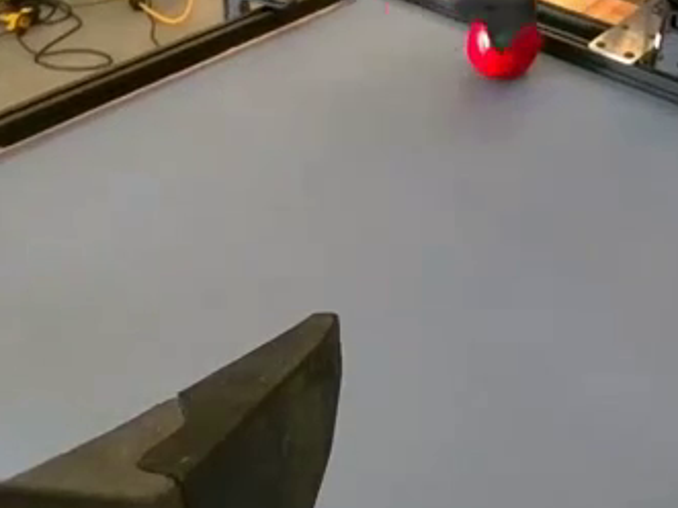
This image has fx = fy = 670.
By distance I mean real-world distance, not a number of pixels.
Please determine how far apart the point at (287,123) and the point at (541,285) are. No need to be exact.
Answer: Straight line: 10 in.
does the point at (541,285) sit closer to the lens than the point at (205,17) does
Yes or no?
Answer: Yes.
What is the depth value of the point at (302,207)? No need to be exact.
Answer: Somewhere near 20 in.
